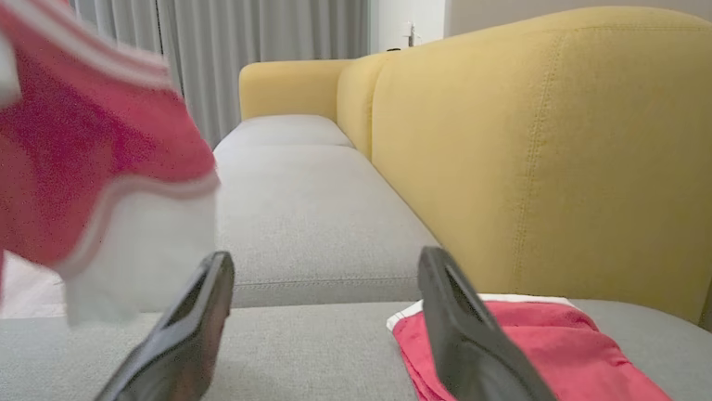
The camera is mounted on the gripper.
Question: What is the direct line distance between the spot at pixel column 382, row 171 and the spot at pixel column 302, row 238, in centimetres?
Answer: 74.9 cm

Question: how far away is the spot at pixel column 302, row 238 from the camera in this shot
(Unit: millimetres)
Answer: 704 mm

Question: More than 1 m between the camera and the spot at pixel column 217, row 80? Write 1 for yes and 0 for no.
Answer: 1

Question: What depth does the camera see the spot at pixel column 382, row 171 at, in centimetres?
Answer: 142.1 cm

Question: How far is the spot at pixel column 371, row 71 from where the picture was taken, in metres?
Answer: 1.705 m

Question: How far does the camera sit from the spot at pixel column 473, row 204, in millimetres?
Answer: 696 mm

